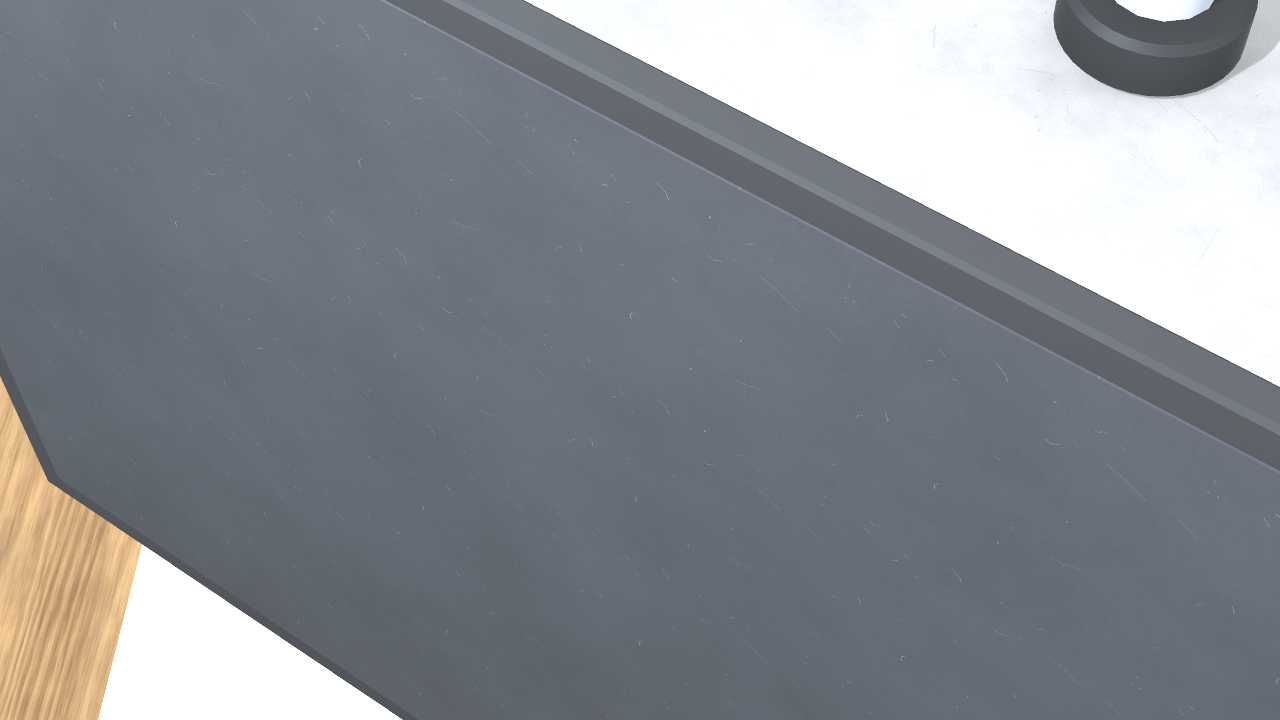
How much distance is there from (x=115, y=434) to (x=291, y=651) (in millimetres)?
226

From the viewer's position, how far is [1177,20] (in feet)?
3.265

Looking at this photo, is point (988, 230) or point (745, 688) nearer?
point (745, 688)

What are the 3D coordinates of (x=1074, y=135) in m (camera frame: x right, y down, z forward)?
(0.206, -0.106, 1.001)

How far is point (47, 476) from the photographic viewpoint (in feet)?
2.377

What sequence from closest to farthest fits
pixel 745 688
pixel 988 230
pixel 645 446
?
pixel 645 446, pixel 745 688, pixel 988 230

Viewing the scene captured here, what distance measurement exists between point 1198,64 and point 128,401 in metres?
0.579

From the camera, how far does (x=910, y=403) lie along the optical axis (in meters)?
0.366

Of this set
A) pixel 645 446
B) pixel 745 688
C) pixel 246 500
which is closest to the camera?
pixel 645 446

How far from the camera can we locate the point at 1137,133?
1001mm

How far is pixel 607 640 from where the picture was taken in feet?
1.719

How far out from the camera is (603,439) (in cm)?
44.7

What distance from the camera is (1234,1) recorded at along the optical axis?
1002mm

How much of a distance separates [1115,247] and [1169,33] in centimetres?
11.0

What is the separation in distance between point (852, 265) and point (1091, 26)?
689 mm

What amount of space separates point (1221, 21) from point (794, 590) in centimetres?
63.7

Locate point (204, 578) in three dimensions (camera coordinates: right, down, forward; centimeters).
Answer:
(-14.4, 7.2, 69.7)

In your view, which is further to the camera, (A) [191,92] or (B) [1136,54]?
(B) [1136,54]

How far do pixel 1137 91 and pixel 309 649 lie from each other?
524 mm

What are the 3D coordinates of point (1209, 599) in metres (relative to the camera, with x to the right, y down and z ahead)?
(0.095, 0.040, 0.353)

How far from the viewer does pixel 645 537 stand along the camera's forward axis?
0.469 metres

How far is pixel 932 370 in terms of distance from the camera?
1.164ft
